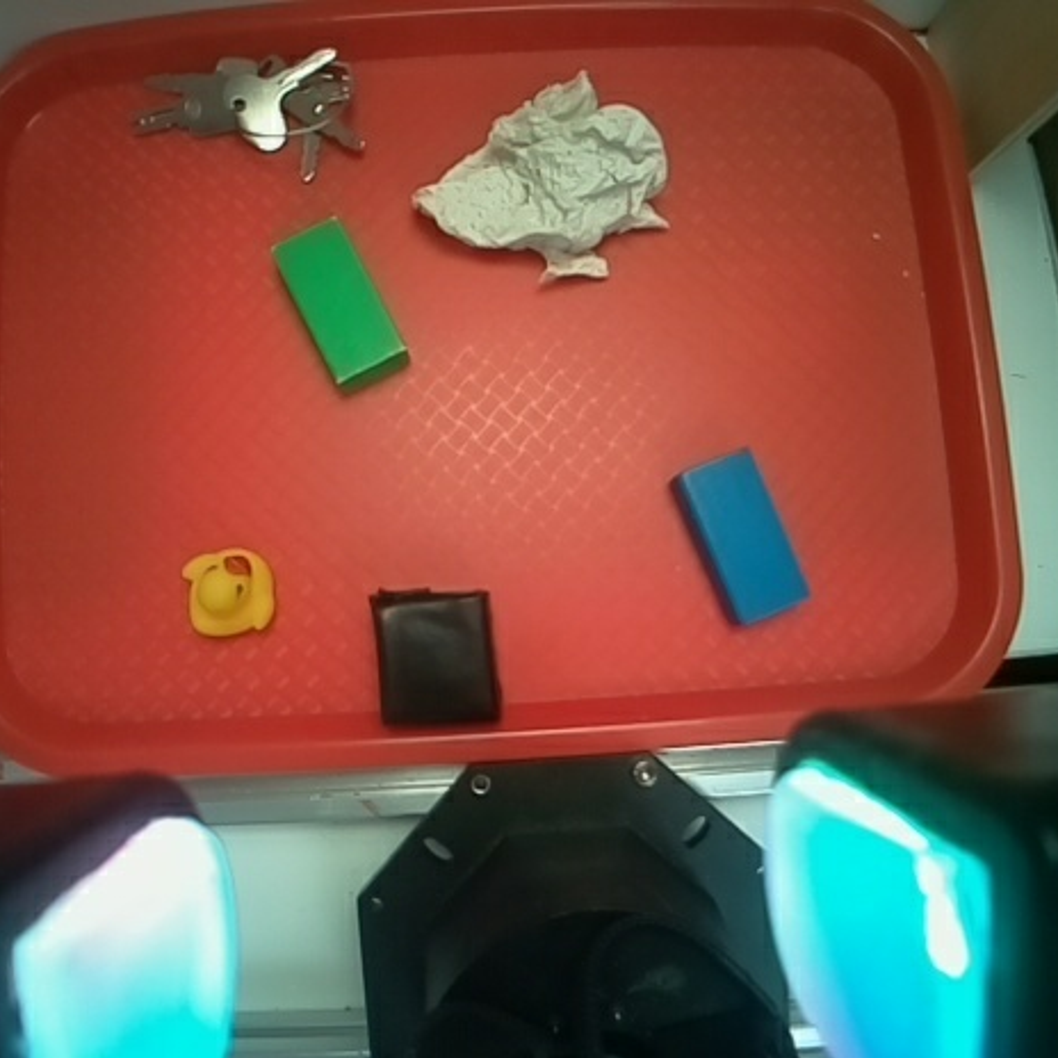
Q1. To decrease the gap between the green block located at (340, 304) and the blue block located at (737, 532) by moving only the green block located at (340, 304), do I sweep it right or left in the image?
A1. right

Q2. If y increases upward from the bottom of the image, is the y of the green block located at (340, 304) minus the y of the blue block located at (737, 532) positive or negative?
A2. positive

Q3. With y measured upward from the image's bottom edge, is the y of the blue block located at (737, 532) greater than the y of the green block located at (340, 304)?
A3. no

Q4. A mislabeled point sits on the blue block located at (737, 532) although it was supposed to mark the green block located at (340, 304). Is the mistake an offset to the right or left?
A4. right

